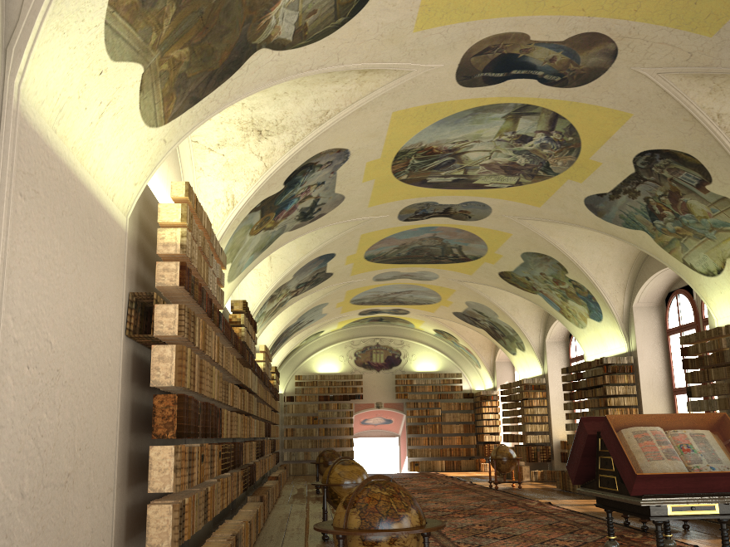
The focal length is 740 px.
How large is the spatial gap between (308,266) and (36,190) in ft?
51.7

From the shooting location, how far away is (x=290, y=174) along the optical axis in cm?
1303

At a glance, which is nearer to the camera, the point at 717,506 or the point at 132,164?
the point at 717,506

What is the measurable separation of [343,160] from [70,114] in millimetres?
8309

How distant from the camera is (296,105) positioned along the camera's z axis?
1145 cm

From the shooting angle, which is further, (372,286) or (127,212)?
(372,286)

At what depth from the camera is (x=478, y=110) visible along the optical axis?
13.2m

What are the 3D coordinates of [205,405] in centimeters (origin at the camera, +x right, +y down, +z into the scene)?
(-215, 178, 992)

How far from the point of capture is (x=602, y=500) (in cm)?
797

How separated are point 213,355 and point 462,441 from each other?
27.6 metres

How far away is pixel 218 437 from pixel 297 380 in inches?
1033

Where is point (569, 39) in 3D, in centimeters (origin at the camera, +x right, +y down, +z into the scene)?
(302, -346, 1094)

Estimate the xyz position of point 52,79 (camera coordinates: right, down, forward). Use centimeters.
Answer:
(-230, -143, 543)

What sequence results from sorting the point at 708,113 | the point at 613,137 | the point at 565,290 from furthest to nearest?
the point at 565,290 → the point at 613,137 → the point at 708,113

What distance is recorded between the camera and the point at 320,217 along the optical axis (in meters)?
16.9

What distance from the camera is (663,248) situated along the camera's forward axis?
16.8 metres

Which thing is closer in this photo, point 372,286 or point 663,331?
point 663,331

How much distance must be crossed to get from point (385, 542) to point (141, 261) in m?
4.59

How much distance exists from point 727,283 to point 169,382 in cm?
1242

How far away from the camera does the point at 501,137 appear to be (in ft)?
47.5

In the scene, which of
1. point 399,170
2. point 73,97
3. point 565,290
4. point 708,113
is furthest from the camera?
point 565,290

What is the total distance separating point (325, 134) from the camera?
12252 millimetres

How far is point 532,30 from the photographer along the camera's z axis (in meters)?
10.7
